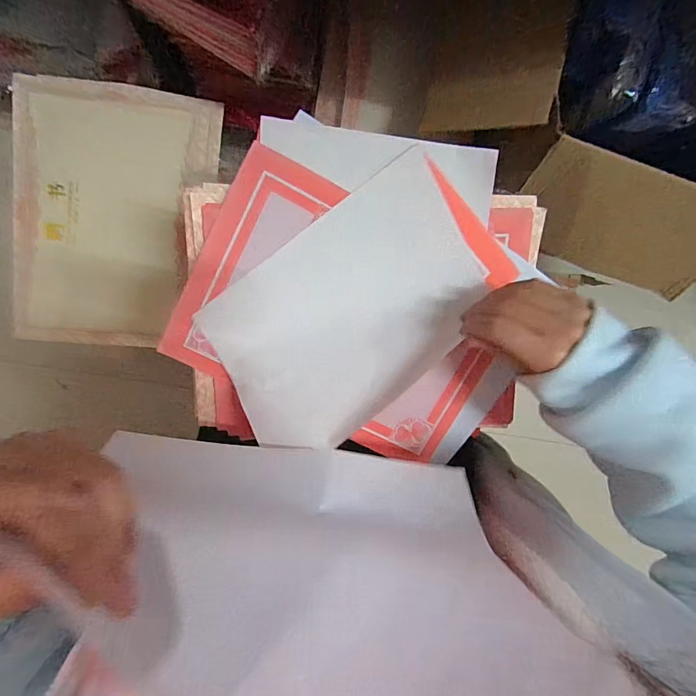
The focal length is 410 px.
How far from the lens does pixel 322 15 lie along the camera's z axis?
22.49 inches

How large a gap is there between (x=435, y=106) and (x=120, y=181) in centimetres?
45.1

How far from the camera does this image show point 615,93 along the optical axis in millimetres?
410

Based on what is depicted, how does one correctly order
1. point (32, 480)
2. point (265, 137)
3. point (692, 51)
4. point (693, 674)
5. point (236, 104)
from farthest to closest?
point (236, 104) → point (692, 51) → point (265, 137) → point (693, 674) → point (32, 480)

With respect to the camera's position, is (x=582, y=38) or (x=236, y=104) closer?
(x=582, y=38)

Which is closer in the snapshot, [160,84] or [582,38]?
[582,38]

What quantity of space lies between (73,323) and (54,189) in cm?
17.7

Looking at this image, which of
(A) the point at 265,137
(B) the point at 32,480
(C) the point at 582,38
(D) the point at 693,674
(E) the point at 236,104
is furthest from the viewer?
(E) the point at 236,104

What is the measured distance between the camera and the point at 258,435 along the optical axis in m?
0.337

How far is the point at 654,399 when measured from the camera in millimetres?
256

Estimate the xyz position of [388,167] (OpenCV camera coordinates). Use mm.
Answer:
(34, -151, 341)

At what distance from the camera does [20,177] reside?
0.533 meters

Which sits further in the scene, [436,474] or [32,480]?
[436,474]

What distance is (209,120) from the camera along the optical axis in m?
0.552

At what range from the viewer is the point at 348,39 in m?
0.582

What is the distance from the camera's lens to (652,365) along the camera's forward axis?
0.848ft

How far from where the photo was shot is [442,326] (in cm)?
36.2

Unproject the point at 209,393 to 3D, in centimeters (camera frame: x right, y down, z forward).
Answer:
(-12.9, 4.2, 37.9)

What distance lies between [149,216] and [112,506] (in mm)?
493

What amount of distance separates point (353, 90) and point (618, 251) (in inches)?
18.22

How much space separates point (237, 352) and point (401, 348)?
0.471ft

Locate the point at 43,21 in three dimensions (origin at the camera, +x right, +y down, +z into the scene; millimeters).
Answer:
(-424, -454, 566)

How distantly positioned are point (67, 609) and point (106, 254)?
1.743ft
